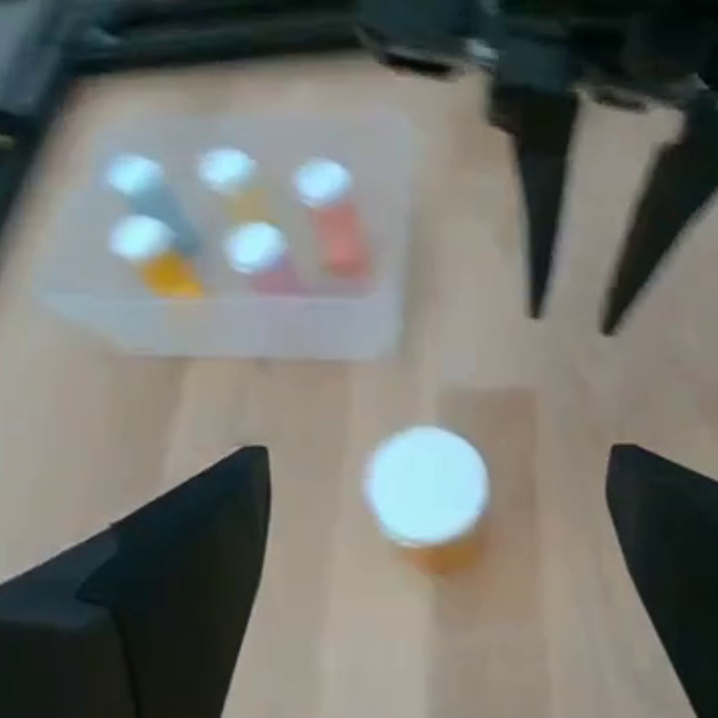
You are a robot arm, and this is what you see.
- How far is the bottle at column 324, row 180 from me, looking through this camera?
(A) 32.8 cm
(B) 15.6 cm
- A
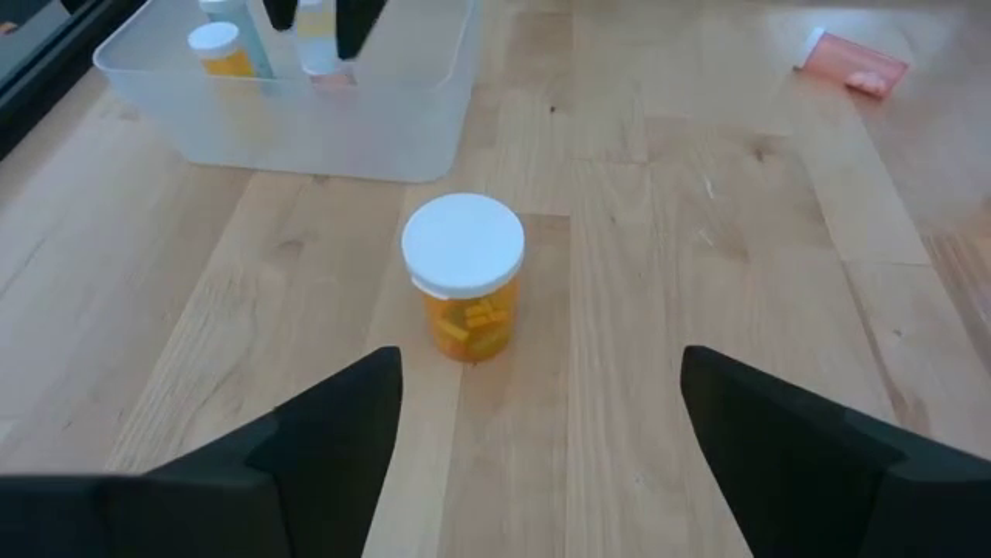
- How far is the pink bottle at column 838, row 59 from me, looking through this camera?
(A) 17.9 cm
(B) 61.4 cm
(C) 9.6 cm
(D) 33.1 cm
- D
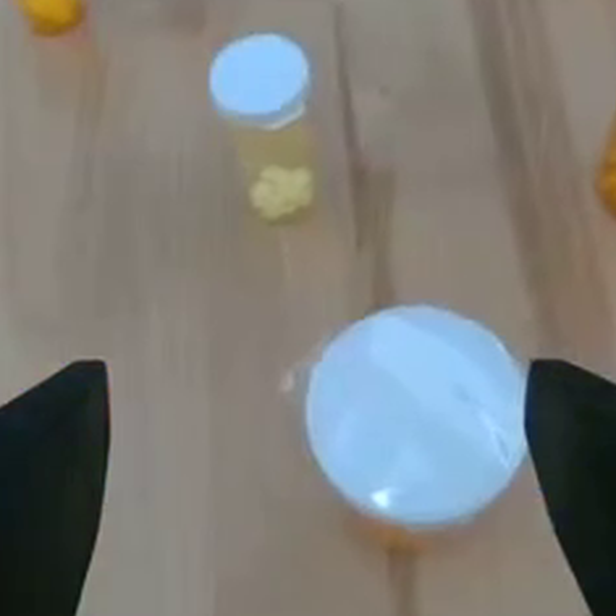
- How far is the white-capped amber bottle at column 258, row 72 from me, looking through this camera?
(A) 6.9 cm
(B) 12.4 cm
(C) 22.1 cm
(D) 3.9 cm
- C
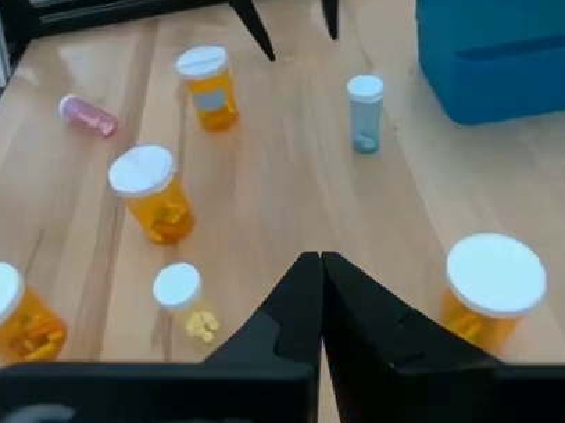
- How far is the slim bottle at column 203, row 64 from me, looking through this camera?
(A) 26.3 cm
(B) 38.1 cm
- B
